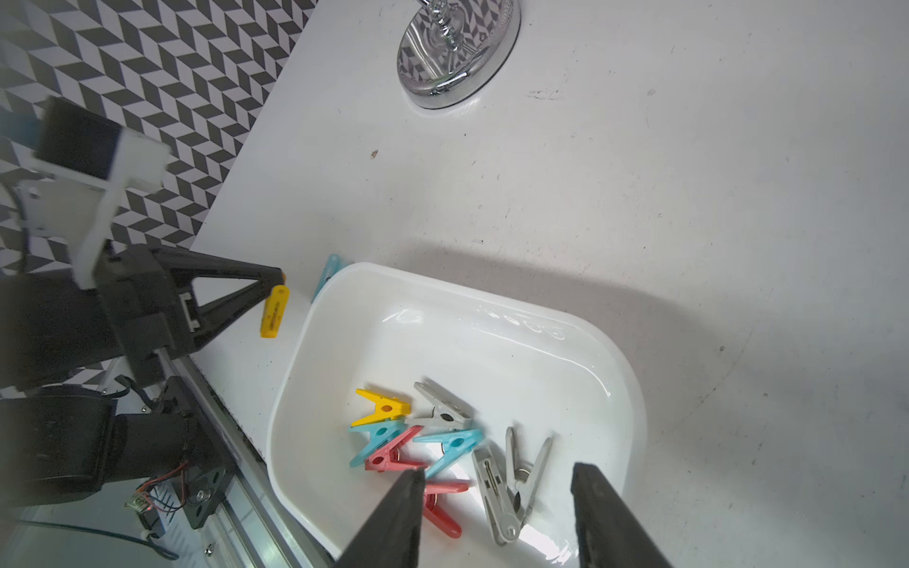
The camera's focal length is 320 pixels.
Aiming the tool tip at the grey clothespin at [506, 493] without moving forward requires 1.9 centimeters to the right and 11.3 centimeters down.
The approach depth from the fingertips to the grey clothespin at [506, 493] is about 6.8 centimeters.
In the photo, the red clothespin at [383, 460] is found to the left of the gripper.
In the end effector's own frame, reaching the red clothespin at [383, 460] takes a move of 7.2 centimeters to the left, 13.1 centimeters down and 10.4 centimeters forward.
